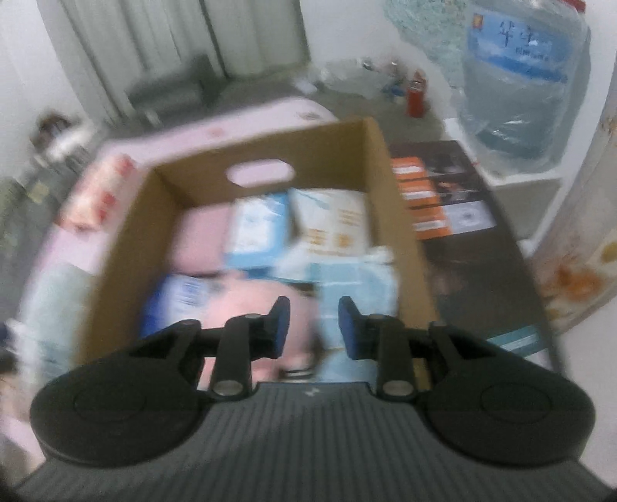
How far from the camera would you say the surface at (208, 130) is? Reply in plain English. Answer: The surface at (208, 130) lies at roughly 580 millimetres from the camera.
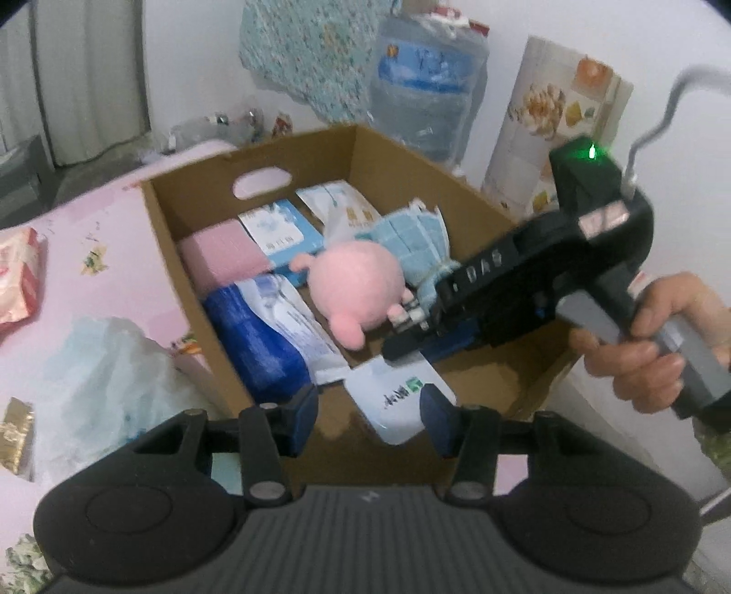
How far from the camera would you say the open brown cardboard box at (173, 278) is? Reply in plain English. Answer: The open brown cardboard box at (173, 278) lies at roughly 204 millimetres from the camera.
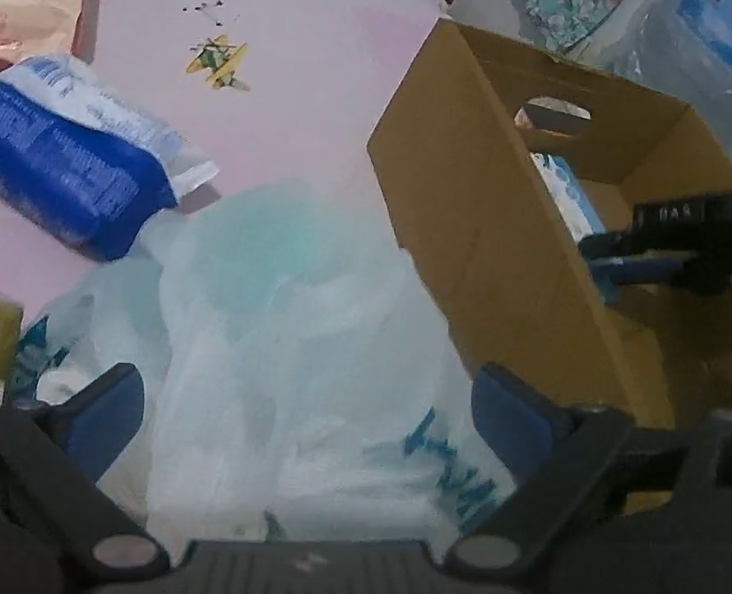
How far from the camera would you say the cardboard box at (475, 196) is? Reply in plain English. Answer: The cardboard box at (475, 196) lies at roughly 321 millimetres from the camera.
